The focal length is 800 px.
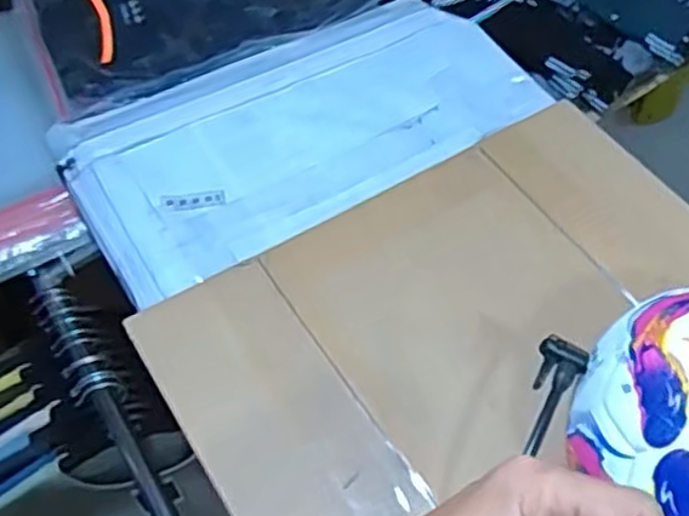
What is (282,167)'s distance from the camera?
80.9 cm

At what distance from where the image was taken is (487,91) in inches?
34.49

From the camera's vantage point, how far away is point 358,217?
77.8cm

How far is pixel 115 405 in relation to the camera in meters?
0.880

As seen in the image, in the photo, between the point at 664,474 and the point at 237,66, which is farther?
the point at 237,66

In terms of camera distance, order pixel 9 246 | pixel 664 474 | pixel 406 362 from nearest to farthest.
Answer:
pixel 664 474 < pixel 406 362 < pixel 9 246

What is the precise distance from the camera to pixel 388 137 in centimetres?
83.8

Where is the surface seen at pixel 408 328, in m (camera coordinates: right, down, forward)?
(0.056, 0.061, 0.698)

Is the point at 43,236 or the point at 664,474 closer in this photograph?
the point at 664,474

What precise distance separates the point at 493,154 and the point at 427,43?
0.594 feet

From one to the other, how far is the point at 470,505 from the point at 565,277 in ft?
1.375

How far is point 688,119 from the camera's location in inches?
71.57

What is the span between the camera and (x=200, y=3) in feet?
3.159

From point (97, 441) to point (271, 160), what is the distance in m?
0.361

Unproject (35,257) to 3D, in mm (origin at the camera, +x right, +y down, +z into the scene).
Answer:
(-323, -2, 880)

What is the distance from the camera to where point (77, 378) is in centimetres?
84.3

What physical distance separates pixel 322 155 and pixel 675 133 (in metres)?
1.315

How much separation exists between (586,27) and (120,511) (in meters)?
0.862

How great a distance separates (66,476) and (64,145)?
14.13 inches

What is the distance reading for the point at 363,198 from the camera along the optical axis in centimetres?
79.3

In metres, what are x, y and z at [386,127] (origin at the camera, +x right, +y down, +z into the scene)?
(0.045, -0.138, 0.844)

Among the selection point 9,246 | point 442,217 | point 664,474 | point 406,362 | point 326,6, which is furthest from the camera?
point 326,6

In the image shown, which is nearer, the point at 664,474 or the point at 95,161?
the point at 664,474
